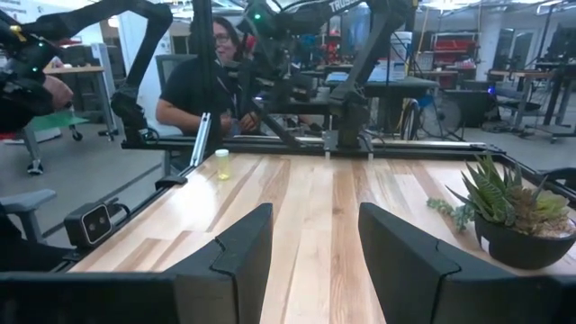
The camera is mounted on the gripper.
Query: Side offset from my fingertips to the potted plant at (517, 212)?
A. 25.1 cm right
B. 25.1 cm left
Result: A.
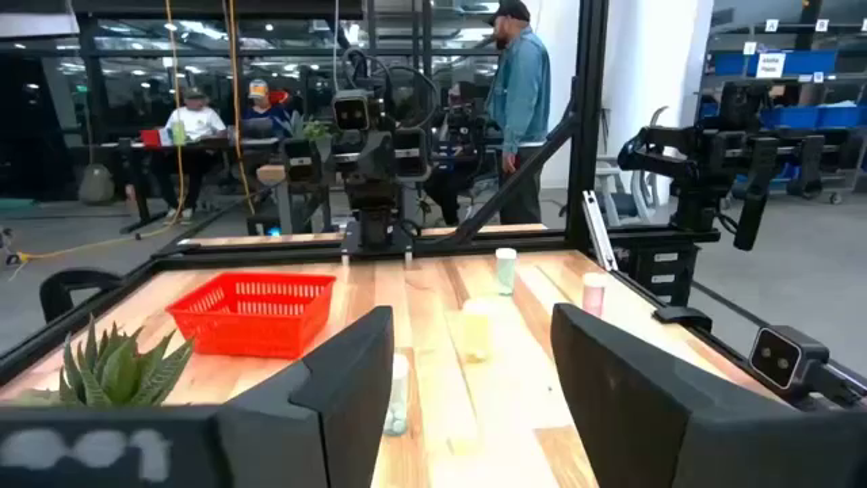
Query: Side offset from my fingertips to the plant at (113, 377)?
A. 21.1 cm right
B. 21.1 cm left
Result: B.
